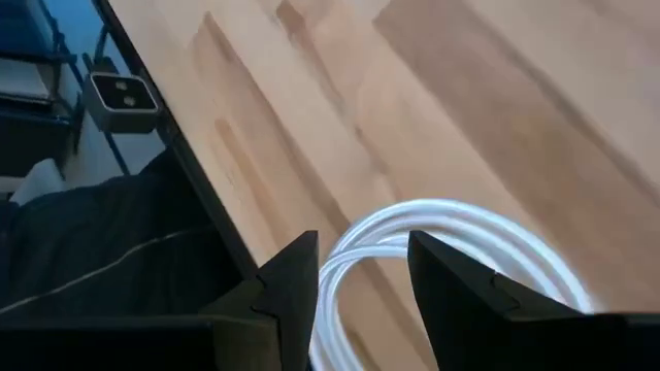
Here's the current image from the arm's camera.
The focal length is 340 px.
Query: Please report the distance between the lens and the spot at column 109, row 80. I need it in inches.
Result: 11.2 in
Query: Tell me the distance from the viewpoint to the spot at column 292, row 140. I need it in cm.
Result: 23.5 cm
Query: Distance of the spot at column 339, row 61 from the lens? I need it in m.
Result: 0.208 m
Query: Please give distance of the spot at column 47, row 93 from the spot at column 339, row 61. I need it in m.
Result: 2.961 m
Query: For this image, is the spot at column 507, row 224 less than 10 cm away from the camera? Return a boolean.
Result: False
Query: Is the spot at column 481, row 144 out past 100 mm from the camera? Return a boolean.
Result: True
